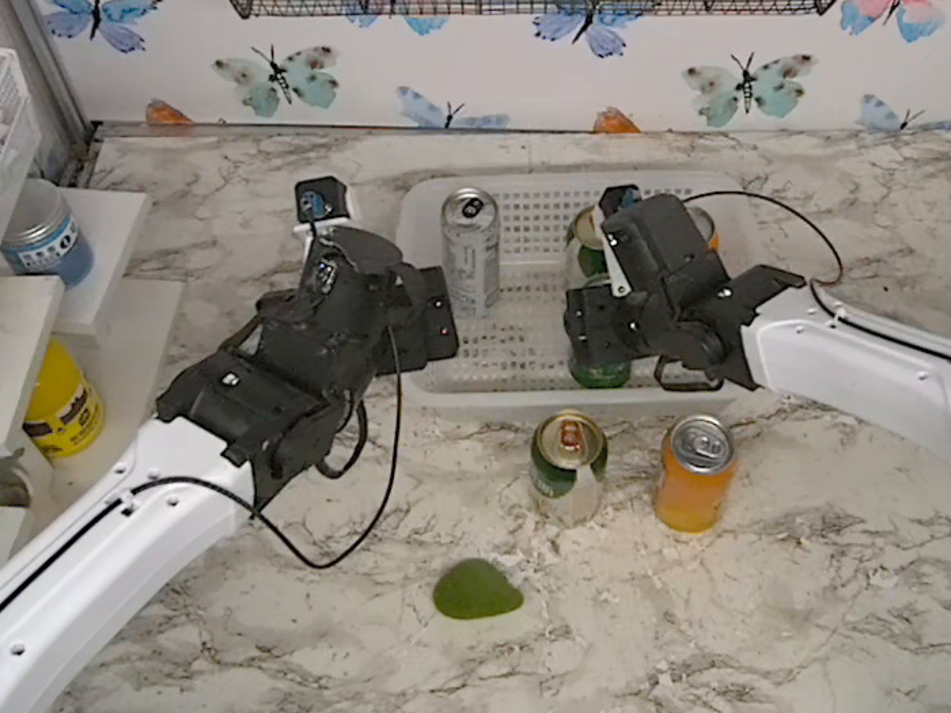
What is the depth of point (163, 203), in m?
1.173
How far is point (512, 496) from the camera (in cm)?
94.0
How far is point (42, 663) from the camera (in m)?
0.443
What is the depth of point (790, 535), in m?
0.914
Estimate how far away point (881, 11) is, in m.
1.133
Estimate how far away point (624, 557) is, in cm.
90.1
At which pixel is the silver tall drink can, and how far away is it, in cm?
(470, 216), 95.9 cm
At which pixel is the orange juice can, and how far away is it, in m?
(696, 454), 0.845 m
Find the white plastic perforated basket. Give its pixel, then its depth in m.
(512, 356), 1.029 m
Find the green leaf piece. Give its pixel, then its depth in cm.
(465, 591), 86.9 cm
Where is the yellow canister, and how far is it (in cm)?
(65, 410), 89.6 cm
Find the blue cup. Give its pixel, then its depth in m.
(42, 234), 0.835 m
